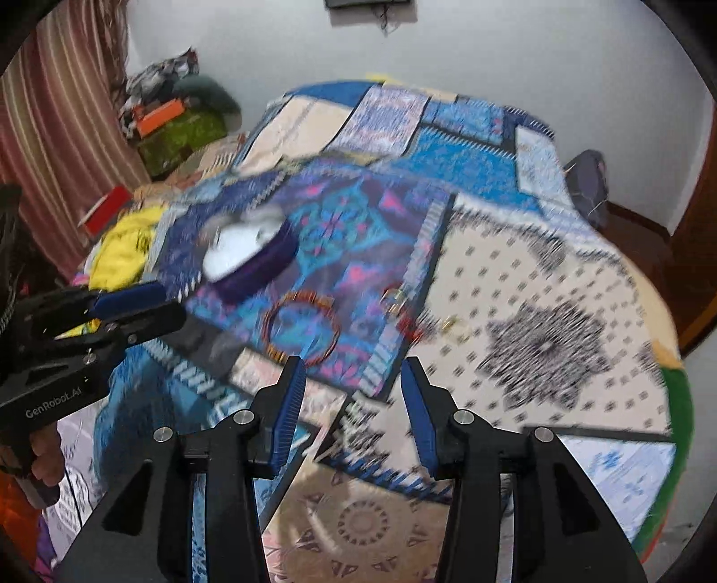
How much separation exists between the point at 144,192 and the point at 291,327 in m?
1.02

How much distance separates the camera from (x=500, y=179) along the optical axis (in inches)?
16.37

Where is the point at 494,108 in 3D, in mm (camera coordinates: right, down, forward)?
(366, -474, 509)

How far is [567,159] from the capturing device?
100.4cm

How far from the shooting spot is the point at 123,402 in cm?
17.1

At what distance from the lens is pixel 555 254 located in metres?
0.21

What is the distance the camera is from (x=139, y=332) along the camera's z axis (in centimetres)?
10.9

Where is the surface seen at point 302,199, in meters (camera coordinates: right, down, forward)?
(-0.051, -0.106, 0.289)

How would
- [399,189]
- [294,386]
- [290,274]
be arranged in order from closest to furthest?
[294,386]
[290,274]
[399,189]

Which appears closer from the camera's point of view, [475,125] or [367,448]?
[367,448]

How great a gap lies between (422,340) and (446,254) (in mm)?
80

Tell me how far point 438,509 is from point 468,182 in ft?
1.44

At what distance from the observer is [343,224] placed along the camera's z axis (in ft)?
0.84

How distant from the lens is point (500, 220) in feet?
0.81

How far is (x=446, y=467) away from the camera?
0.06m

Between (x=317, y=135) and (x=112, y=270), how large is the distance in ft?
1.72

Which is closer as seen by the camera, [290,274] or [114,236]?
[290,274]
